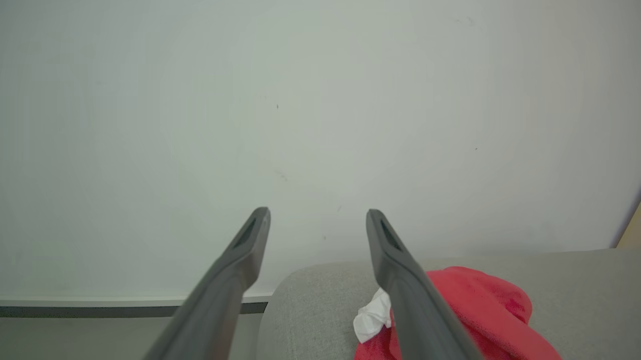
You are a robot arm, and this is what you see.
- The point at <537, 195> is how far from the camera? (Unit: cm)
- approximately 77.1 cm
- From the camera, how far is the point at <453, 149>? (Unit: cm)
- approximately 65.8 cm
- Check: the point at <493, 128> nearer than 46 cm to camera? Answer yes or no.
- no
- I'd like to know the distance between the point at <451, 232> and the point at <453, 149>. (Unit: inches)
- approximately 10.5 in
